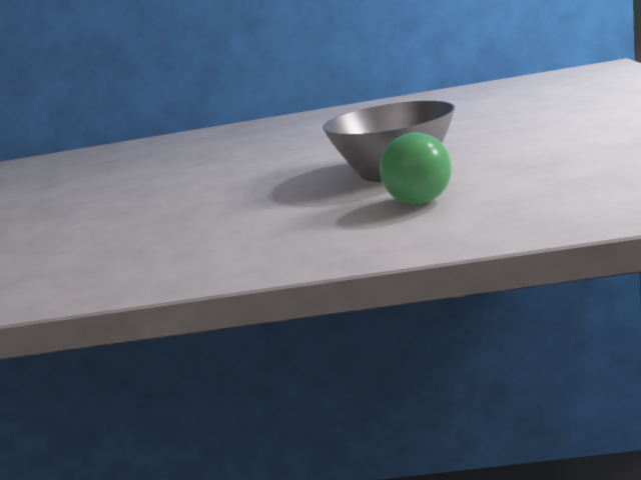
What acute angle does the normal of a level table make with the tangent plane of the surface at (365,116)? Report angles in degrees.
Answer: 22 degrees.
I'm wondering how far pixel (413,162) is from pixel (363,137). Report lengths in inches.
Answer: 3.9 inches.
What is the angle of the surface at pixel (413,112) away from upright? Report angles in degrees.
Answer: 24 degrees.
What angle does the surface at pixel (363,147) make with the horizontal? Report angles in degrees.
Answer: 64 degrees.
